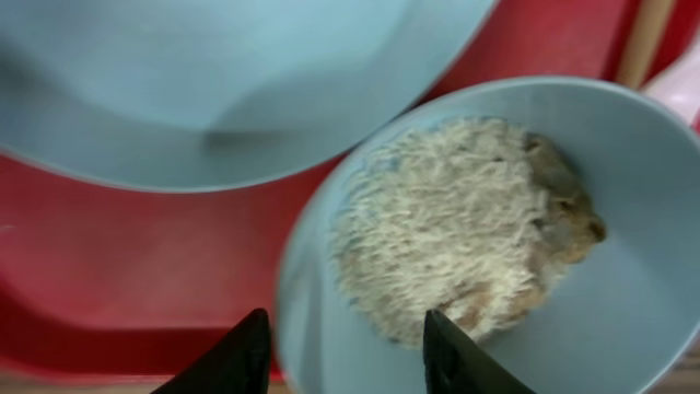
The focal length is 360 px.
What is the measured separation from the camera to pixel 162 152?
0.383ft

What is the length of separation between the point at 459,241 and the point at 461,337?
57mm

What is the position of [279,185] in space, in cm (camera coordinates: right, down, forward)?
(-2.4, -0.4, 12.9)

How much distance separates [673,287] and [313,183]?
12.0 cm

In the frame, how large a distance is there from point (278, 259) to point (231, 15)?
0.09 meters

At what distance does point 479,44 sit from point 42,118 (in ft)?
0.45

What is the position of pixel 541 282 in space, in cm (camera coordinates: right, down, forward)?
(7.4, 3.3, 13.4)

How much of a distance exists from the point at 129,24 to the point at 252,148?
51 millimetres

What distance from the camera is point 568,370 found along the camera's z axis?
124 mm

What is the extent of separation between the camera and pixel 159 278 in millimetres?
141

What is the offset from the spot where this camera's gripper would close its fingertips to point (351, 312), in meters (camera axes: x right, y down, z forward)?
(0.002, 0.009, 0.038)

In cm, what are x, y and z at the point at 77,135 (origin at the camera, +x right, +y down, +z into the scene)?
(-8.5, -1.9, 11.1)

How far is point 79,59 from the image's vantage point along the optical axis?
4.27 inches

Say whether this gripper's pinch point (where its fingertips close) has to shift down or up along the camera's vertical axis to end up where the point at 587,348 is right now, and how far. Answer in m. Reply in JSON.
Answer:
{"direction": "down", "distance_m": 0.019}

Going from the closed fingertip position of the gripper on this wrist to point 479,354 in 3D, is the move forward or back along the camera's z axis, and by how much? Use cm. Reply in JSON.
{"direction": "back", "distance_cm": 2.7}

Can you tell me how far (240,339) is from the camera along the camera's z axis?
2.87 inches

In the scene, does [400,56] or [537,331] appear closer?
[400,56]

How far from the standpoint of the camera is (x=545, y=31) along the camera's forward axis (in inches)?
4.42

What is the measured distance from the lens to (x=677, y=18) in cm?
11.1

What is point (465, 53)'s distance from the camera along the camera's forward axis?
11.4 cm

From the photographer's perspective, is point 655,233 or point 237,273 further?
point 237,273

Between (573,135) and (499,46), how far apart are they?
0.119ft

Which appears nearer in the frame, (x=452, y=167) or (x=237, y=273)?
(x=452, y=167)

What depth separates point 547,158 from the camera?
11.9 centimetres

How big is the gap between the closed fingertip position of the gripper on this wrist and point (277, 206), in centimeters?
5.5
